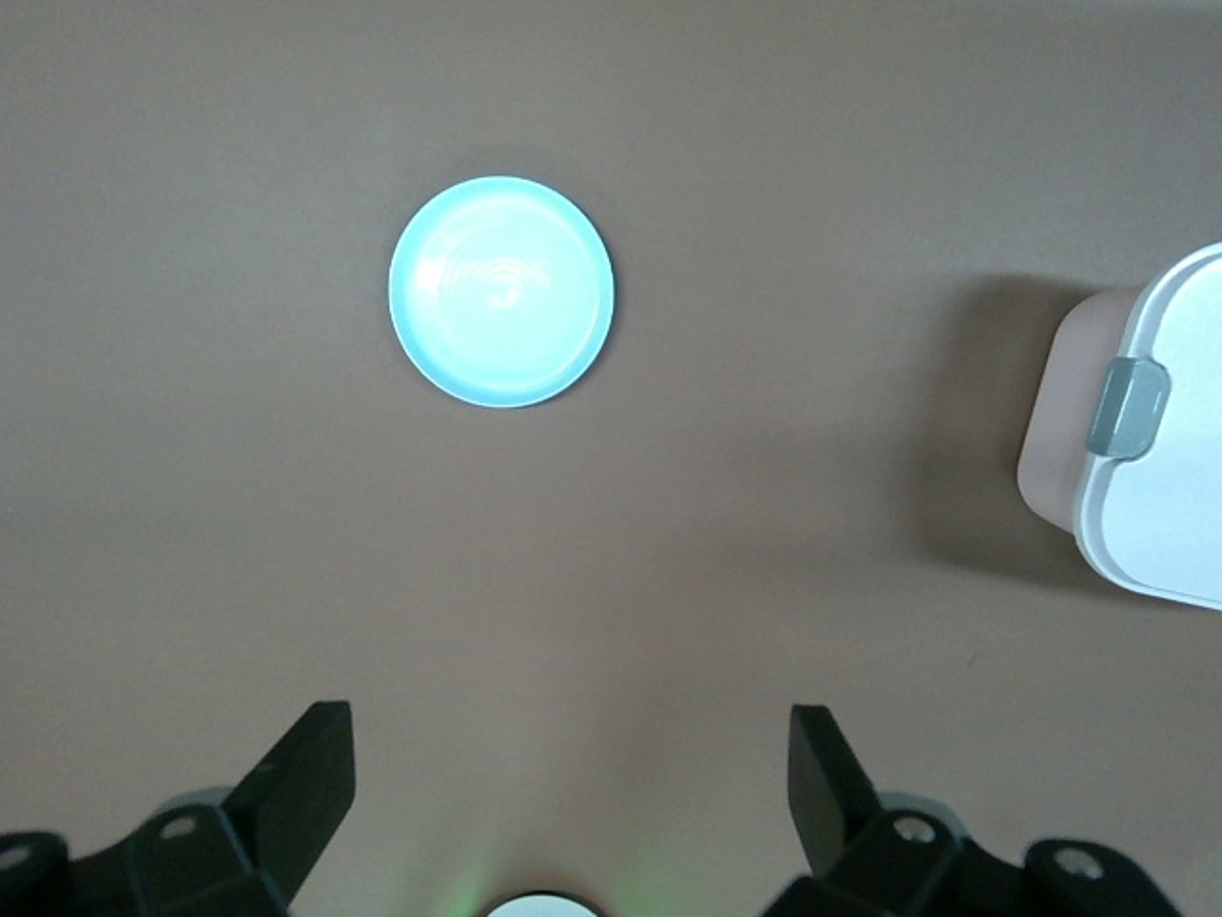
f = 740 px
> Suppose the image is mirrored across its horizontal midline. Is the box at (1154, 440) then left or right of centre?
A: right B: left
A
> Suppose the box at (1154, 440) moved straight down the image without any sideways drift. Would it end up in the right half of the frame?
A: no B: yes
B
